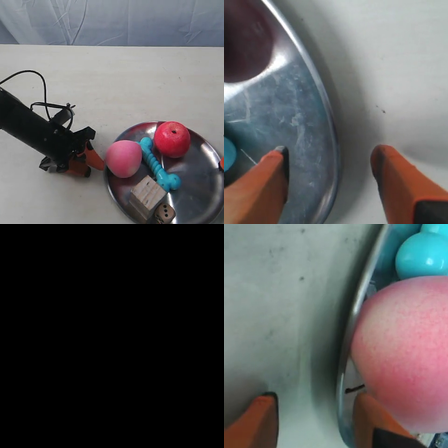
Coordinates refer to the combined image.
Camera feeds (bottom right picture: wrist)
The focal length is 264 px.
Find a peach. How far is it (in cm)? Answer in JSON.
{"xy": [417, 347], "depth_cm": 10.8}
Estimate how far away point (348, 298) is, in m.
0.141
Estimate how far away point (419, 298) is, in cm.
11.5
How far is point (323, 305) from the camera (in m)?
0.128
